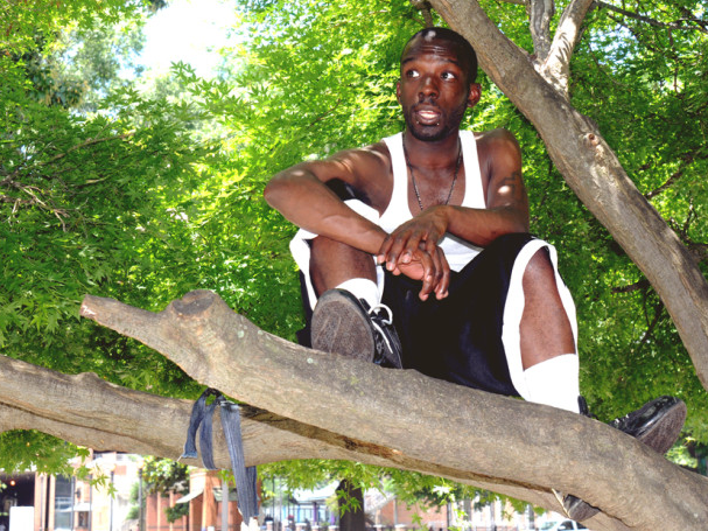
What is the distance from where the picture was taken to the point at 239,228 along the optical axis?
8.70 m

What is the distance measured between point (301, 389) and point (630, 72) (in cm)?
855

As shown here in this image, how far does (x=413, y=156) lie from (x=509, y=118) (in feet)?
21.4

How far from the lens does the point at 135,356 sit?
372 inches

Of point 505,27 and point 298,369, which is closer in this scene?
point 298,369

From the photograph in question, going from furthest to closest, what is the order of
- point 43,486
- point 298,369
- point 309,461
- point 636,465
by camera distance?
point 43,486
point 309,461
point 636,465
point 298,369

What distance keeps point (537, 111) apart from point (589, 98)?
10.6ft

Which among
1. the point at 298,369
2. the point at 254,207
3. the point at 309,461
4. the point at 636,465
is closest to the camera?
the point at 298,369

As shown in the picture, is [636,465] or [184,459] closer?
[636,465]

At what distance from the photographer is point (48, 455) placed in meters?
9.28

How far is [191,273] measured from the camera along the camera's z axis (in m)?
8.48

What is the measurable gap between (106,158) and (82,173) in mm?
223

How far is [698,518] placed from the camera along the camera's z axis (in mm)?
3003

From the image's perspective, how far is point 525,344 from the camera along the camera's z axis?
9.72 feet

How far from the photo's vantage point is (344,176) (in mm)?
3257

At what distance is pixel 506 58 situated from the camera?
20.5 ft

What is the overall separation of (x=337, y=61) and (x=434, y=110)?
23.4ft

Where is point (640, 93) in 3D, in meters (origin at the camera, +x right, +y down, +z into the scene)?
(3.11, -1.86, 9.72)

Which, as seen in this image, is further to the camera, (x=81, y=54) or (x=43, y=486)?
(x=43, y=486)

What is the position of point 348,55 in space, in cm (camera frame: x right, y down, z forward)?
(-7, -242, 1018)

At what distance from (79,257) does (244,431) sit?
7.85ft

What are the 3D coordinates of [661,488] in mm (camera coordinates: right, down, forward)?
(988, 716, 2885)

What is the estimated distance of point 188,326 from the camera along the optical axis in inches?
81.6
